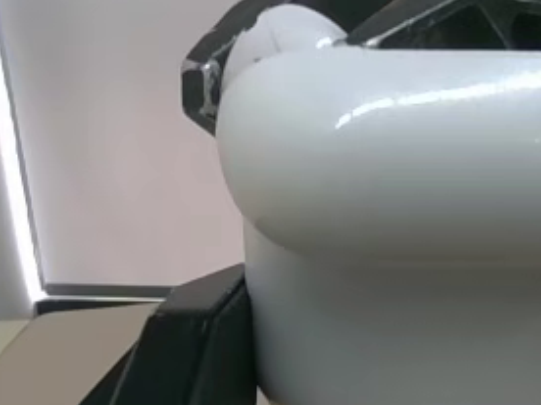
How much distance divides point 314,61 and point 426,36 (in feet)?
0.093

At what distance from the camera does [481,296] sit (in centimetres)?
8.3

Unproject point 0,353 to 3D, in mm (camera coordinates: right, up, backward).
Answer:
(-221, -127, -668)

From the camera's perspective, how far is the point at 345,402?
8.9 cm

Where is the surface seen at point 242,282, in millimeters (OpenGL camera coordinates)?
(-3, -10, -96)

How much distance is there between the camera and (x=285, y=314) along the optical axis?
0.291 ft

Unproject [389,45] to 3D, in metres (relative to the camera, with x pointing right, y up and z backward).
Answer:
(0.015, 0.020, -0.097)

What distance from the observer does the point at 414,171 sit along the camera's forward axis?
7.0 centimetres

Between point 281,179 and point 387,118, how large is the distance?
0.011 meters

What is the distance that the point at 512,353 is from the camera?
8.5 centimetres

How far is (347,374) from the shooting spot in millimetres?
89

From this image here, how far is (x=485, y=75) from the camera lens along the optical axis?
0.239 ft

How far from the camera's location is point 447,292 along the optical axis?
3.29 inches

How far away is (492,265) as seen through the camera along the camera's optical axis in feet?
0.253

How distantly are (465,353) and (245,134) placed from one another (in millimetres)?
36
